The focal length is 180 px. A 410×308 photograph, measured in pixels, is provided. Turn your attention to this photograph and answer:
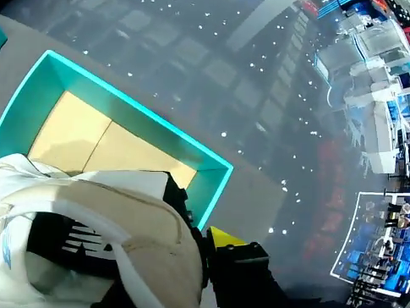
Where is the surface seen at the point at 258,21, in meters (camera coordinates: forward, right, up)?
(0.539, 0.218, 0.519)

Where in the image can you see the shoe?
(89, 239)

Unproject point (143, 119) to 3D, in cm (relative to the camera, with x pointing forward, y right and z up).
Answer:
(24.8, -8.9, 5.1)

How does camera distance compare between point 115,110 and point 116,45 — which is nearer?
point 115,110

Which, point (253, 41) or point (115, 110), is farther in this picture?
point (253, 41)

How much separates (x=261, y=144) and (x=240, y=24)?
422 millimetres

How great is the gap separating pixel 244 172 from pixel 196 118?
6.97 inches

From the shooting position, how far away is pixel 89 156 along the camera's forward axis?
306mm

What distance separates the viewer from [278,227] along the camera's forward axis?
0.479 meters

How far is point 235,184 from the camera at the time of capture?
16.96 inches

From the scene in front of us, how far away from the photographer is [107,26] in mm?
337

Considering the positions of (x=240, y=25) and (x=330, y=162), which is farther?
(x=330, y=162)

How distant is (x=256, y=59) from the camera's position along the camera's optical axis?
1.639 ft

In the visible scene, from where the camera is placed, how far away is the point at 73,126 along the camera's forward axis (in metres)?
0.296

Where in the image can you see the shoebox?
(203, 168)

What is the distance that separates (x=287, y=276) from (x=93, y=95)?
2.540 ft

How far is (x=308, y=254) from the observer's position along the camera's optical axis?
0.543 meters

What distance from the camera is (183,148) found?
11.06 inches

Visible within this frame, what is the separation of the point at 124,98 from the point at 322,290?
3.934 ft
